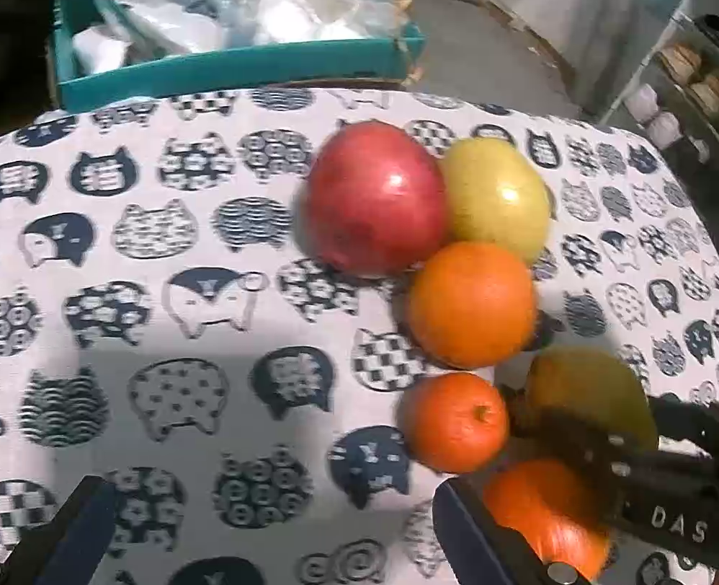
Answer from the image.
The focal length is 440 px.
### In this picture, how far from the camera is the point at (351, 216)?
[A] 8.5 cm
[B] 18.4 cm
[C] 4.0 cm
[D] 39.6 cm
B

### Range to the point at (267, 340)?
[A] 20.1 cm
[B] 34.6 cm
A

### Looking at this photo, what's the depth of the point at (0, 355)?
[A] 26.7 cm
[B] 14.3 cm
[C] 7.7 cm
B

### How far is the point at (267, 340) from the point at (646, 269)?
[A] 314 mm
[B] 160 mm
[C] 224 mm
A

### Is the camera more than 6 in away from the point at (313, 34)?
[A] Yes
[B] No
A

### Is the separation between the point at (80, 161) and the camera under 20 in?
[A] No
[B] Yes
B

